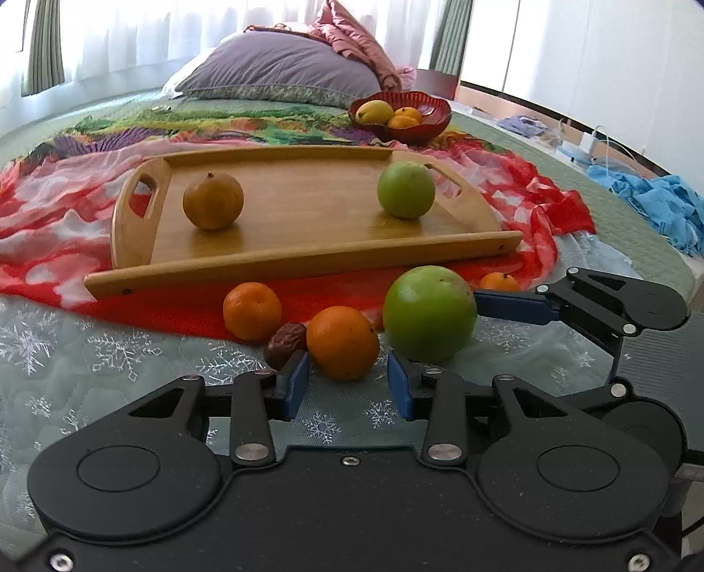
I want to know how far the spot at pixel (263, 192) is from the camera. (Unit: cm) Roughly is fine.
32
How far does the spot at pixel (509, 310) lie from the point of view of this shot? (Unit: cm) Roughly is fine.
18
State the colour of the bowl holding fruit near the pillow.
The bowl is dark red.
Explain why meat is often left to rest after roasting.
Resting lets the juices settle back through the meat, so less is lost when it is cut.
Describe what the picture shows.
A black gripper reaches towards several fruits on a bed, with a tray holding two more round items, a bowl of fruit and a pillow behind them.
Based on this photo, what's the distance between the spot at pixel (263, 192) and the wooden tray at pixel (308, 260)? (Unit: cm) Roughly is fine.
14
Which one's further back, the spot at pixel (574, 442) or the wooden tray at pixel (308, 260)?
wooden tray at pixel (308, 260)
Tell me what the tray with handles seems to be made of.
Light brown wood
